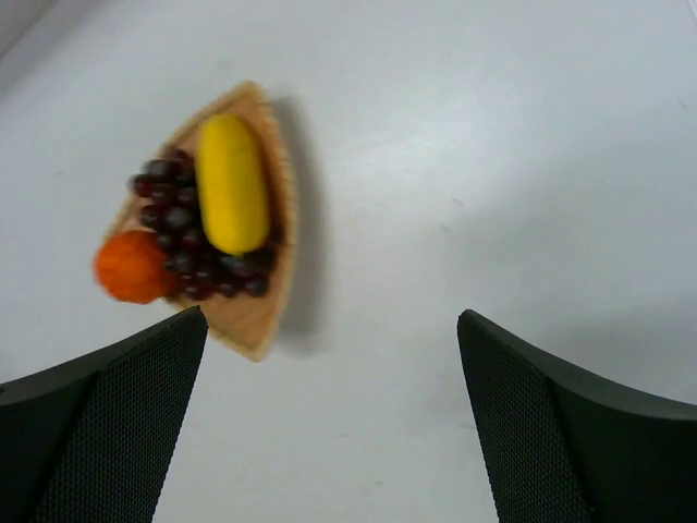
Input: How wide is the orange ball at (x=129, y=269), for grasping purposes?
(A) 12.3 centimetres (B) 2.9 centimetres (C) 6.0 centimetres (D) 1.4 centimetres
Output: C
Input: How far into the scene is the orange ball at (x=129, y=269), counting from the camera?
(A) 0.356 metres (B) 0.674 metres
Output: A
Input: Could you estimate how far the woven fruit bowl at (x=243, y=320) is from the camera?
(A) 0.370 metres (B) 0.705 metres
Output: A
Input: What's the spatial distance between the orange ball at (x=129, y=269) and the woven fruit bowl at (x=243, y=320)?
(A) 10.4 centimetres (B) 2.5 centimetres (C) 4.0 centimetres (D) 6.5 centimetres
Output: A
